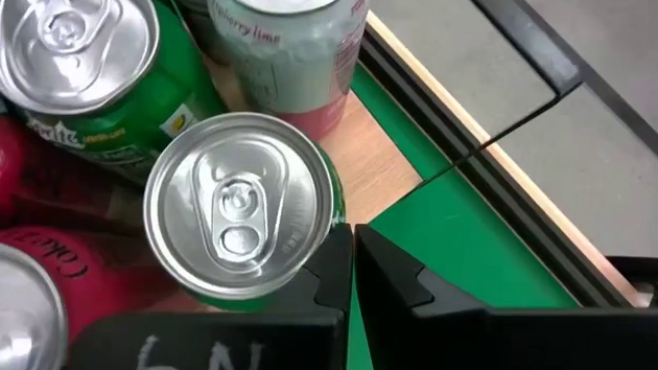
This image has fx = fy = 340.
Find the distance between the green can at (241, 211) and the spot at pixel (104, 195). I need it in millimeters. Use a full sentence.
The green can at (241, 211) and the spot at pixel (104, 195) are 100 mm apart.
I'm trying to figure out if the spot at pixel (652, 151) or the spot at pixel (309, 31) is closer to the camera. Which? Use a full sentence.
Of the spot at pixel (652, 151) and the spot at pixel (309, 31), the shallower in depth is the spot at pixel (309, 31).
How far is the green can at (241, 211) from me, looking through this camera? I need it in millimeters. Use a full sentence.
The distance from the camera to the green can at (241, 211) comes out to 101 mm.
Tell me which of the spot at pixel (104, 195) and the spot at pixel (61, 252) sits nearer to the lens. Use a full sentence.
Between the spot at pixel (61, 252) and the spot at pixel (104, 195), the nearer to the camera turns out to be the spot at pixel (61, 252).
